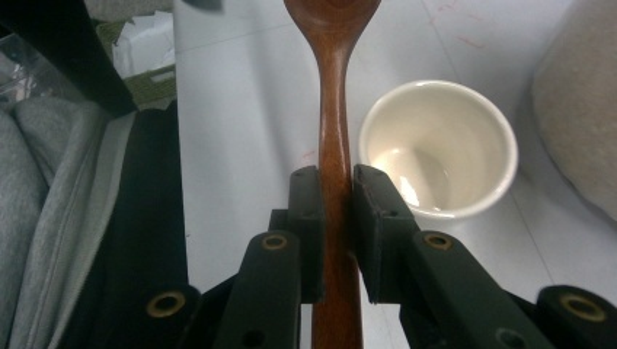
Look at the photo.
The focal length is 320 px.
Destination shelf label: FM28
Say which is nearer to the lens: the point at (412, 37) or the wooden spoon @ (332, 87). the wooden spoon @ (332, 87)
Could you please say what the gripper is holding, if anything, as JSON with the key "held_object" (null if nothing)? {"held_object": "wooden spoon"}
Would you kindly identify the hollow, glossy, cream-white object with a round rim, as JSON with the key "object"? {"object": "cup"}
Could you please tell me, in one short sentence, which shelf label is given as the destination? The destination shelf label is FM28.
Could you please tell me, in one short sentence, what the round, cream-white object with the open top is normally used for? It is normally used for holding a drink.
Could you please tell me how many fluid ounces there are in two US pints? 32 US fluid ounces
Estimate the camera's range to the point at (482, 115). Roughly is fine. approx. 14 cm
